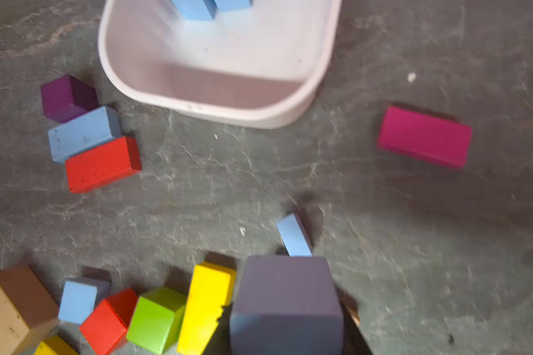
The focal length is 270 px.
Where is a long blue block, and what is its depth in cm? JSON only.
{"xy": [93, 129], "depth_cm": 23.7}
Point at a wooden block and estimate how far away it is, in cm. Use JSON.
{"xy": [12, 304], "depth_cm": 20.8}
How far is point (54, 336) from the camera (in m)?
0.226
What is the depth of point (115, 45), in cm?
19.2
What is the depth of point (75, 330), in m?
0.229
